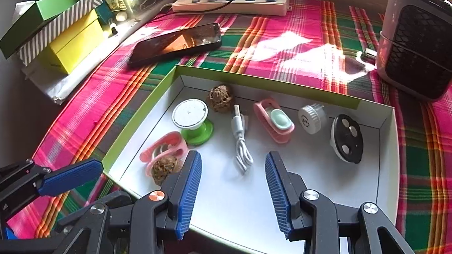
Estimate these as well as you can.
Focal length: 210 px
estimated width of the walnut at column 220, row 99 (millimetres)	26
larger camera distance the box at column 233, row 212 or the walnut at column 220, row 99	walnut
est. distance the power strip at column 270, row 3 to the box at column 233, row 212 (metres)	0.343
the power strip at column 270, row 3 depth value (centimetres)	34.0
